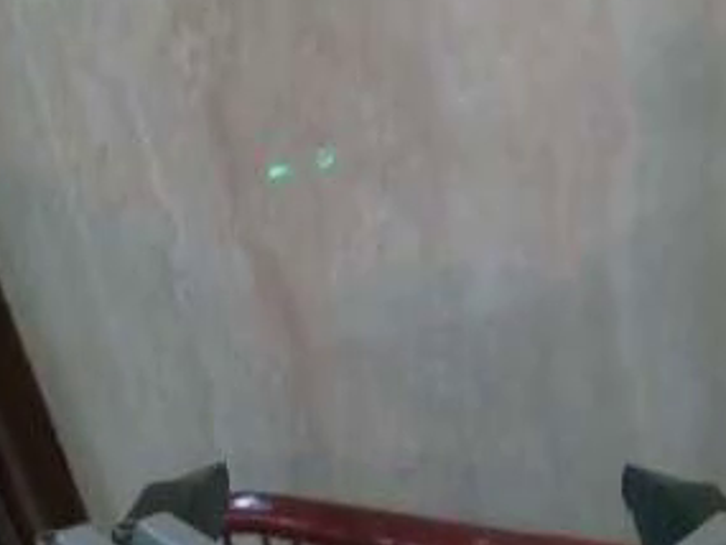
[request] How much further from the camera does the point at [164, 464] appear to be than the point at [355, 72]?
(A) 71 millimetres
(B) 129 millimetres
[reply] B
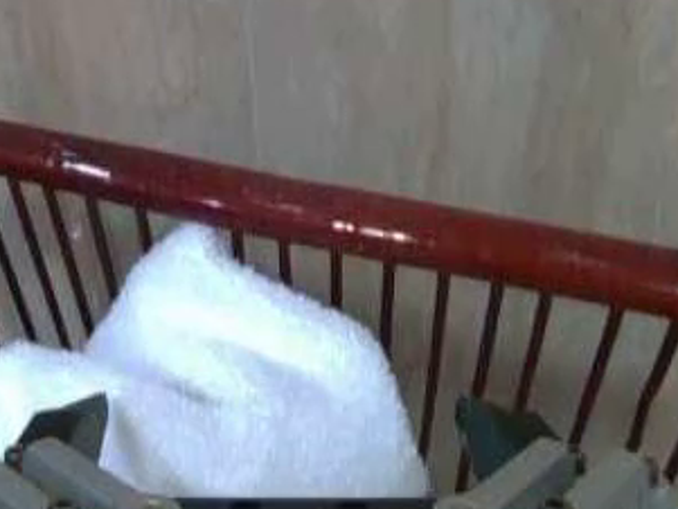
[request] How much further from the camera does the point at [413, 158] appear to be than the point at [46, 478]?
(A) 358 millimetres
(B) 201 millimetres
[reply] B
